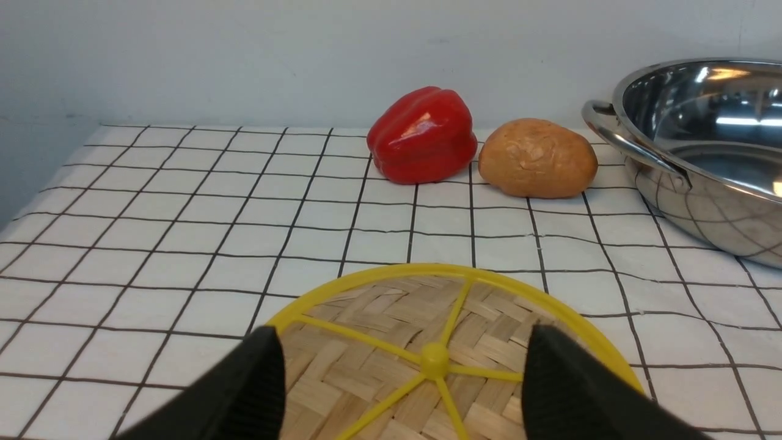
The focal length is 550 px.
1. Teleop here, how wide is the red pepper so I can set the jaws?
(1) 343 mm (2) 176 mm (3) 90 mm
(3) 90 mm
